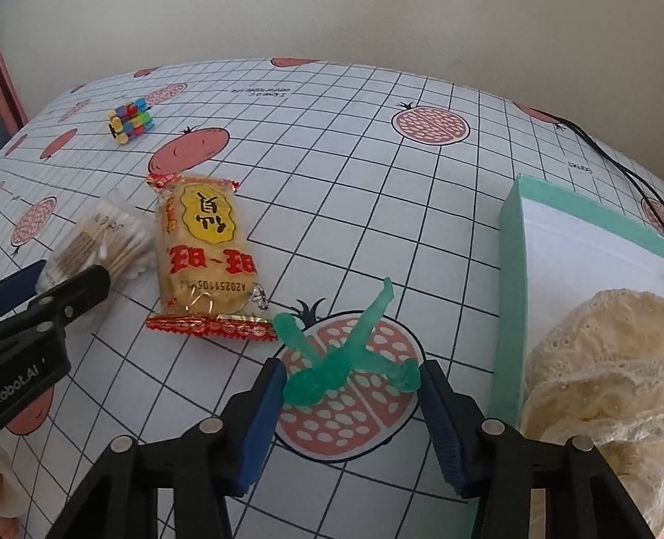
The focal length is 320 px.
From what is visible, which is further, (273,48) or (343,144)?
(273,48)

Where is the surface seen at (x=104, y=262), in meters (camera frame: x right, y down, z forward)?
(-0.121, -0.005, 0.137)

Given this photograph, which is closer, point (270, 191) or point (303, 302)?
point (303, 302)

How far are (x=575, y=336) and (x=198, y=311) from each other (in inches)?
5.79

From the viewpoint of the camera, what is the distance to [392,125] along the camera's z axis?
0.23 metres

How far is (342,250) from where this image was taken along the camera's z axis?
0.16 metres

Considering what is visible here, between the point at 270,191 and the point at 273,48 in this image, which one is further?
the point at 273,48

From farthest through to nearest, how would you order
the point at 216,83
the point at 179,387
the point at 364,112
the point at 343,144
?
the point at 216,83 → the point at 364,112 → the point at 343,144 → the point at 179,387

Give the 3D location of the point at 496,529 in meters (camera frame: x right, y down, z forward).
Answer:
(0.030, 0.049, 0.038)

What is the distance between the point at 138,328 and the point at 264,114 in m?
0.20

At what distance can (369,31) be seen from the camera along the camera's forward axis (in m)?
0.34

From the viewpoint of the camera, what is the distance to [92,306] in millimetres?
125

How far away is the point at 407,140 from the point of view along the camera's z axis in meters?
0.22

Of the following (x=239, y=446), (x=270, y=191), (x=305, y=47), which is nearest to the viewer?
(x=239, y=446)

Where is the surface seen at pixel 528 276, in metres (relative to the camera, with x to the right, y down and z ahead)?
(0.104, 0.003, 0.145)

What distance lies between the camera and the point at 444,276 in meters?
0.15

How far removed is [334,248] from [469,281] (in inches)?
2.83

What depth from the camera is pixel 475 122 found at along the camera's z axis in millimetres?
241

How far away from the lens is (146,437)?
110mm

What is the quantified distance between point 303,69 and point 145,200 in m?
0.23

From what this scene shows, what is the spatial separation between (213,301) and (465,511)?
0.438ft

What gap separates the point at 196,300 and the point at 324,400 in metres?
0.07

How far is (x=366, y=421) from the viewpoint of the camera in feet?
0.38
